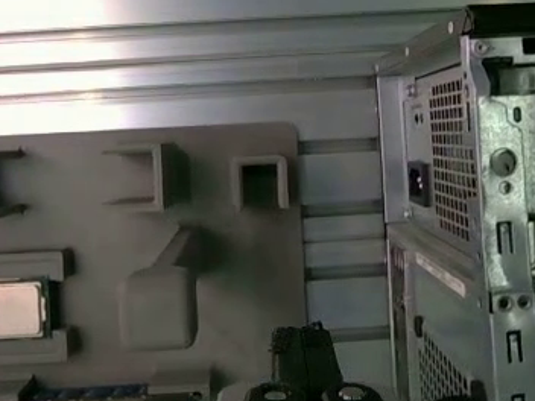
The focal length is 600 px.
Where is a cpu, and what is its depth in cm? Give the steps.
Pixel: (15, 307)
Opposite edges: (18, 281), (18, 339)
Size in the image = 339 - 281 = 58 px
Real size ≈ 3.4 cm
Depth = focal length × real size / size in the image = 600 × 3.4 / 58 = 35.2 cm
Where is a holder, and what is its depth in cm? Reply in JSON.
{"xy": [87, 199], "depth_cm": 37.1}
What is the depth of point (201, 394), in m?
0.348
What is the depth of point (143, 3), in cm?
38.4
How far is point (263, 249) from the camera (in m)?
0.374
